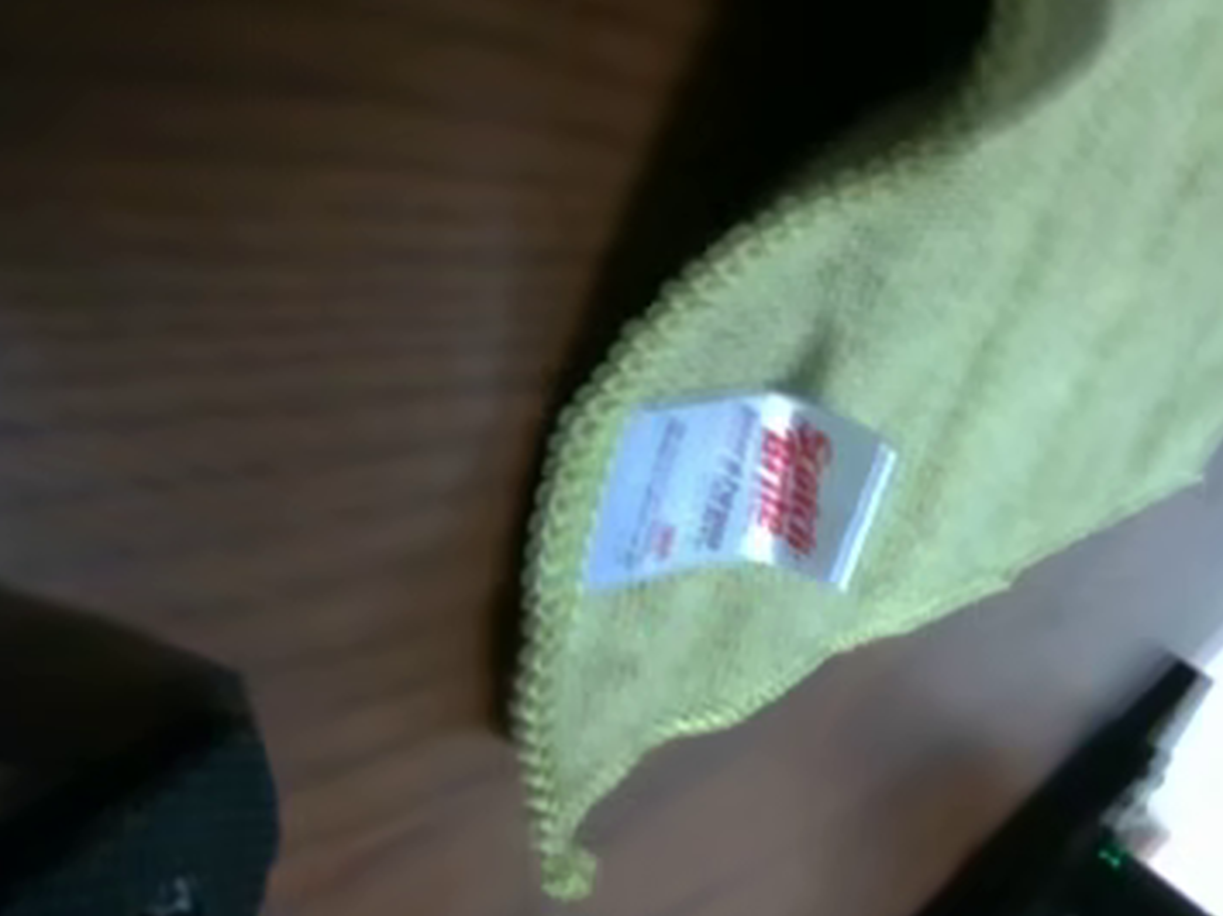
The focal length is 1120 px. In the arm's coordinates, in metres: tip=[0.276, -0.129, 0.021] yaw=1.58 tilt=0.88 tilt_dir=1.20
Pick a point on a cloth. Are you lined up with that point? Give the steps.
Cloth: pixel (1024, 284)
Spot straight below the gripper: (529, 579)
Error right in the picture ~ 0.091 m
Error up in the picture ~ -0.016 m, after correcting for the viewing angle (in raw pixels, the point is above the landing spot)
Picture right, in the arm's axes = (cos(yaw), sin(yaw)) = (cos(1.58), sin(1.58)) = (-0.009, 1.000)
Picture up, in the arm's axes = (-sin(yaw), cos(yaw)) = (-1.000, -0.009)
Move = error right * picture right + error up * picture up = 0.091 * (-0.009, 1.000) + (-0.016) * (-1.000, -0.009) = (0.015, 0.091) m
Goal = tip + move = (0.276, -0.129) + (0.015, 0.091) = (0.291, -0.038) m
Distance to move = sqrt(0.015**2 + 0.091**2) = 0.092 m
Lined up (within 0.02 m)? 0.092 >= 0.02, so no
